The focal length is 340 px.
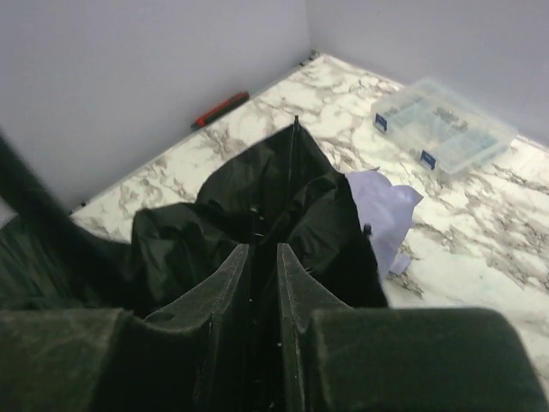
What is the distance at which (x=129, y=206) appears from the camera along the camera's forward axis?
25.66 inches

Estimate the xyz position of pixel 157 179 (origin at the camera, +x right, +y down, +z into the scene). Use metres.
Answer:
(-0.242, -0.057, 0.681)

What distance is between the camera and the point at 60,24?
53.8 cm

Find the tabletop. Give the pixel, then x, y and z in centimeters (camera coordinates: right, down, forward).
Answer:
(463,232), at (26.6, 3.5, 47.6)

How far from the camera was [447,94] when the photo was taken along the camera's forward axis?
2.011ft

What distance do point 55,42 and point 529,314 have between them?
790mm

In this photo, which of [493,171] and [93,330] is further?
[493,171]

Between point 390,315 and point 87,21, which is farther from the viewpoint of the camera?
point 87,21

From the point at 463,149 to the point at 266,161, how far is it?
36.8cm

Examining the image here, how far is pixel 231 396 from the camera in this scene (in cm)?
9.2

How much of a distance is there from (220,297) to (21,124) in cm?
68.0

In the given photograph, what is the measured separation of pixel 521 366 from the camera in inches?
1.16

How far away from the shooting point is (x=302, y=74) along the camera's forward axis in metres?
0.794

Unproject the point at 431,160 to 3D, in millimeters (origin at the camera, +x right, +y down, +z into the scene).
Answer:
(240, -73, 521)

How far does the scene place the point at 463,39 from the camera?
54.3cm

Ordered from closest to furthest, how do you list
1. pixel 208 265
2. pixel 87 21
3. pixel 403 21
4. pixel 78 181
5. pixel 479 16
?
pixel 208 265, pixel 479 16, pixel 87 21, pixel 403 21, pixel 78 181

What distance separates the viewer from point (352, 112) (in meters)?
0.677

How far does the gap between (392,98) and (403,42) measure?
12.0 cm
